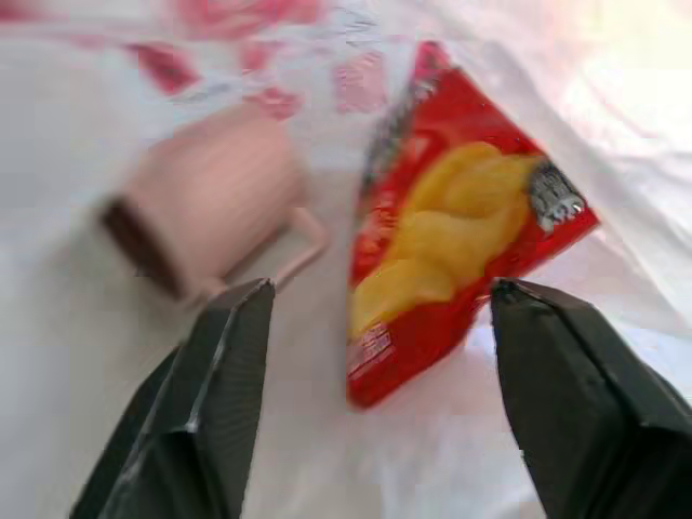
From the viewpoint of this shot, is the spot at (642, 264) under 0.5 metres away?
a. No
b. Yes
b
From the viewpoint of this shot, is the spot at (399, 437) under 0.096 metres away?
a. Yes
b. No
b
From the viewpoint of this shot, is the spot at (349, 51) under 0.24 metres away?
a. Yes
b. No
b
From the viewpoint of this shot, is the spot at (659, 311) under 0.1 metres away?
a. No
b. Yes
a
From the viewpoint of this shot, is the spot at (581, 372) under 0.12 metres away?
a. Yes
b. No
a
From the viewpoint of this shot, is the spot at (373, 360) under 0.08 metres away?
a. Yes
b. No
b
Tell me the distance between the spot at (373, 360) and the spot at (581, 372).
a. 0.227 metres
b. 0.106 metres
c. 0.488 metres
d. 1.047 metres
b
dist the spot at (399, 437) to the spot at (659, 311)?
a. 0.164 metres
b. 0.091 metres
a
